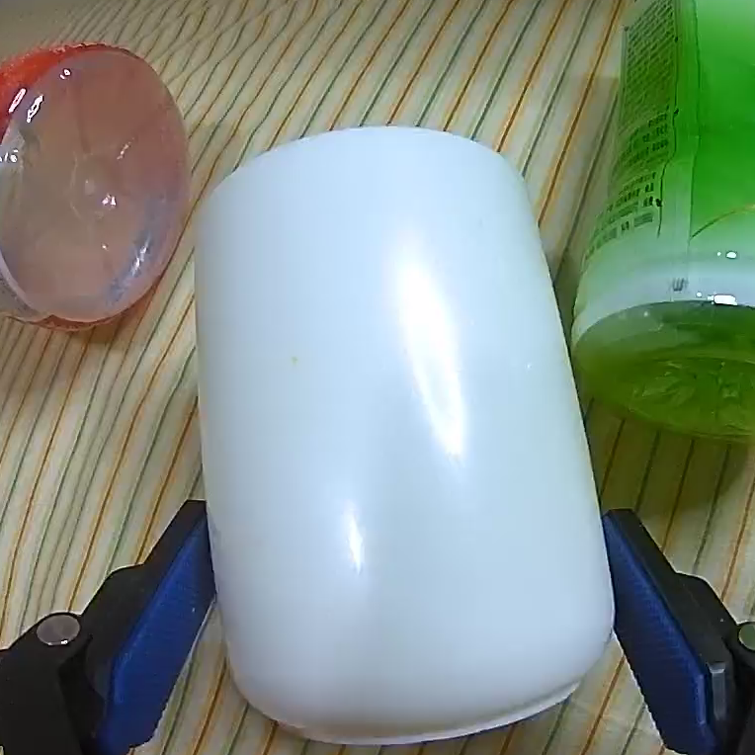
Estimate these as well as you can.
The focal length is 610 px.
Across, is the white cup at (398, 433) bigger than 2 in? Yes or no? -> yes
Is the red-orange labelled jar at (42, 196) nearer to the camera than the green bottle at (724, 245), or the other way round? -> the green bottle
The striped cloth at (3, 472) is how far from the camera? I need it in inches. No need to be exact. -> around 7 in
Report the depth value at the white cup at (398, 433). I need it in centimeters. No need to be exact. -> around 8 cm
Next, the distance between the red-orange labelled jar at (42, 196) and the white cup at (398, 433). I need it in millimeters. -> around 115 mm
